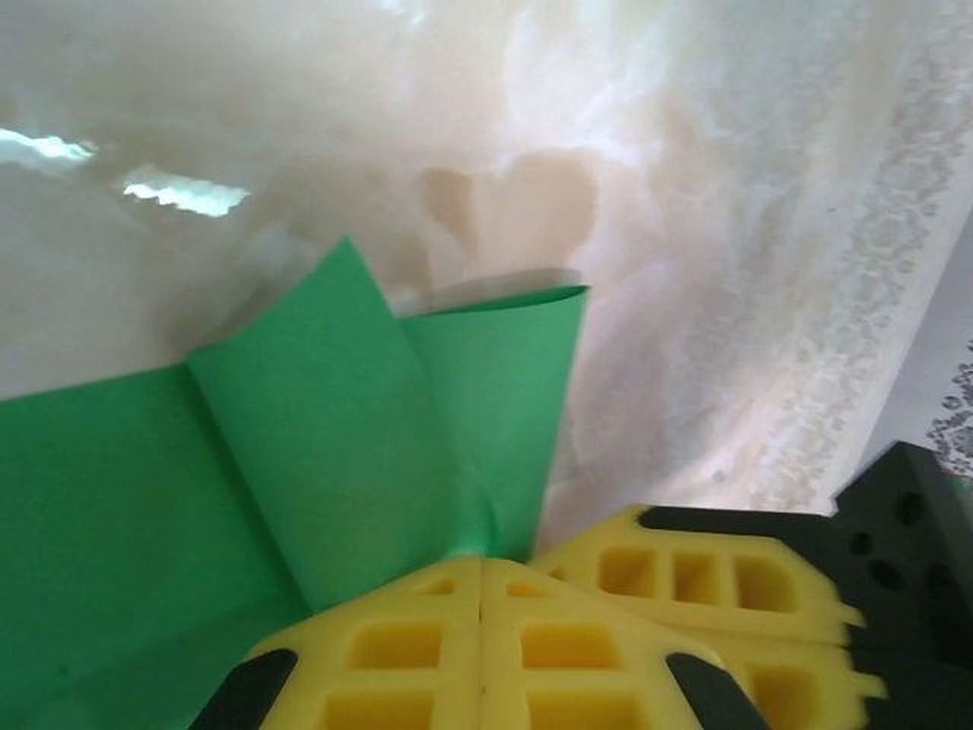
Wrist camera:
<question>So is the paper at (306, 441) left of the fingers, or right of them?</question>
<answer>Left</answer>
